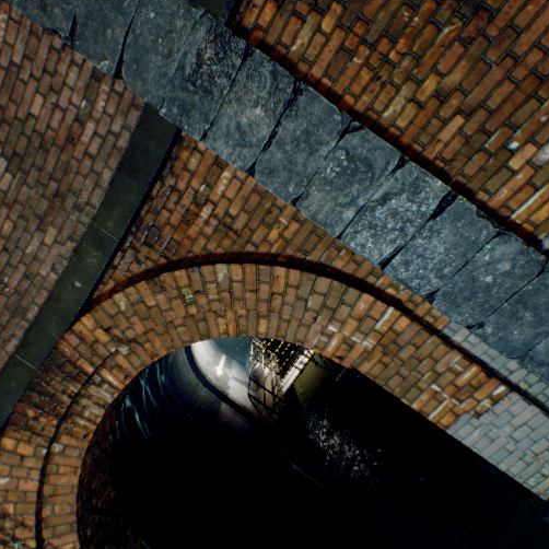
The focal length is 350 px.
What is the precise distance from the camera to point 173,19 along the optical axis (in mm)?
2246

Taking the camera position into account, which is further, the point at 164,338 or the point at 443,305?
the point at 164,338

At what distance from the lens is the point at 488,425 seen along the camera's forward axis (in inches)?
112

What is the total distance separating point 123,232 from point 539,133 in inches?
115

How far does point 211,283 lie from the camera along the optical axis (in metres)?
2.78

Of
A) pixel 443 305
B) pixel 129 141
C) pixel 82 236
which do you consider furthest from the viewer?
pixel 82 236

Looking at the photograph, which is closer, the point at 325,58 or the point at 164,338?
the point at 325,58

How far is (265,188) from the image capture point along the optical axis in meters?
2.50

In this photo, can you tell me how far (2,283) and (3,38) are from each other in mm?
1951

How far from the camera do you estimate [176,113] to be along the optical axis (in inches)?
95.8

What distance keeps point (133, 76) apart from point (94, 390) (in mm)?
2610

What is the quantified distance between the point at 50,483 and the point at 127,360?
1356 mm

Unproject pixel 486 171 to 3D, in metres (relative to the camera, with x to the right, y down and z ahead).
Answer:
(1.36, -0.66, 2.40)

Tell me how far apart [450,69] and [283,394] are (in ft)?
31.7

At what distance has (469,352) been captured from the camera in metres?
2.83

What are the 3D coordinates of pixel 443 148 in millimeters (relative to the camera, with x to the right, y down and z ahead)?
(1092, -815, 2396)

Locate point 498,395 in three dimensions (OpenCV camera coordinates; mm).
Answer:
(1720, 944, 2779)

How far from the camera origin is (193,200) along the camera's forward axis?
2.79m

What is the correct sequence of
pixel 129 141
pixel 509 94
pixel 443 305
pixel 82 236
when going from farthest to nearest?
pixel 82 236
pixel 129 141
pixel 443 305
pixel 509 94

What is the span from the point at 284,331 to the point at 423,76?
2.03 m

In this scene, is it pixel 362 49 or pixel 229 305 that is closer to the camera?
pixel 362 49

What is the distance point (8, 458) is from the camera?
286cm

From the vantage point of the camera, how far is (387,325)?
8.88 ft
